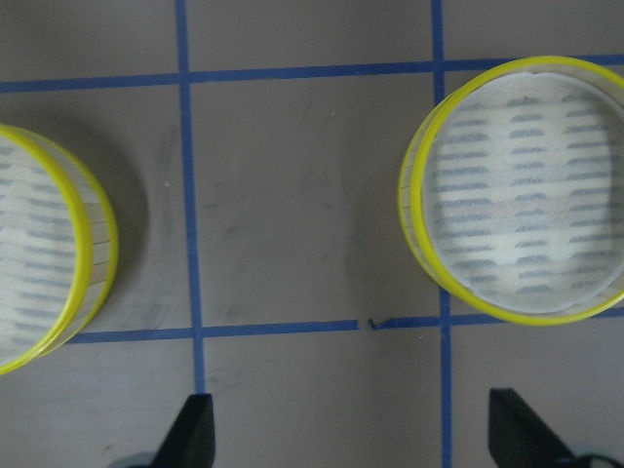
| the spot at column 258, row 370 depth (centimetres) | 43.5 |
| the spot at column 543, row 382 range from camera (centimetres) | 44.1 |
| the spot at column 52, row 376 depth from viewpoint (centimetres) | 43.3 |
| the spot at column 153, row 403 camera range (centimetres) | 43.6 |
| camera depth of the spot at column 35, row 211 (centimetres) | 39.7 |
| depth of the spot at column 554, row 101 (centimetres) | 40.7 |
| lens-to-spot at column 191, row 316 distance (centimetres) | 43.1 |
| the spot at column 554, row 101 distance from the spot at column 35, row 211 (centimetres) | 47.4 |
